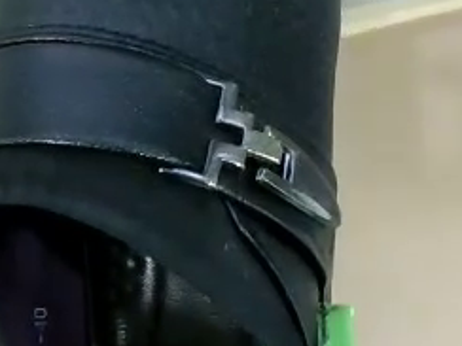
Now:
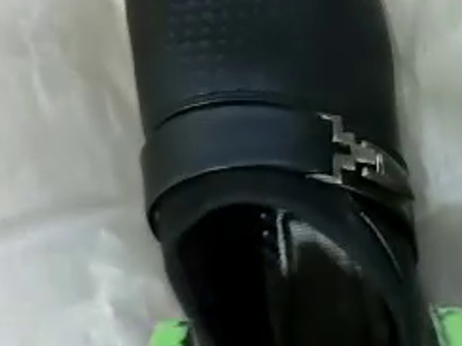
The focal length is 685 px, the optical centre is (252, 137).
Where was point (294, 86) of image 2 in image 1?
moved
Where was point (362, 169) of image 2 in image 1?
moved
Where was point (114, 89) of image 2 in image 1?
out of view
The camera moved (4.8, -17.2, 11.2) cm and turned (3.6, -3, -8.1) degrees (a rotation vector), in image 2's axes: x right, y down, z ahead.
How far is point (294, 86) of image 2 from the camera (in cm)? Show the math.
Same point in image 1: it moved, so can't triangulate
Depth by eye ≈ 20.4 cm
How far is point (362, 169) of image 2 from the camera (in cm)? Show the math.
Same point in image 1: it moved, so can't triangulate
Depth by eye ≈ 20.2 cm
